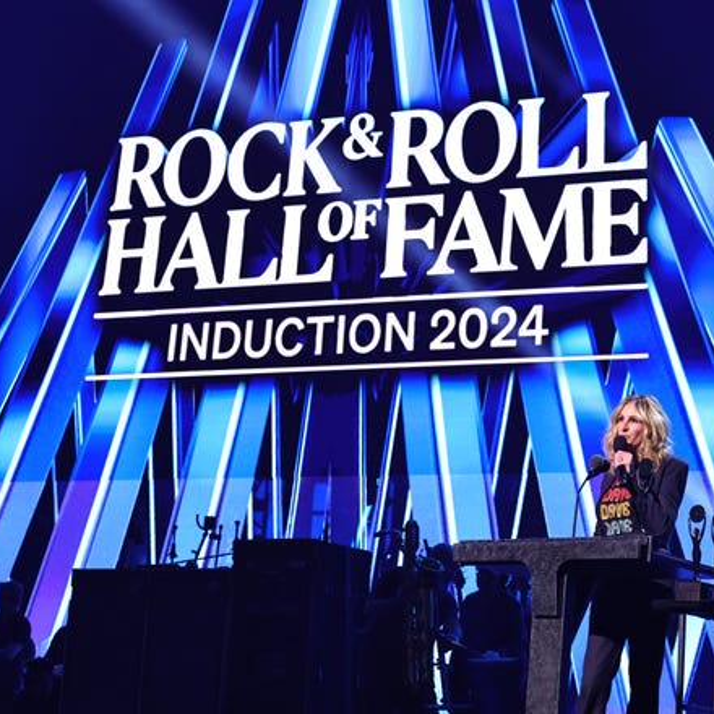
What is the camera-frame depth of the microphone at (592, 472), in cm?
348.5
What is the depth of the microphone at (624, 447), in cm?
359.0
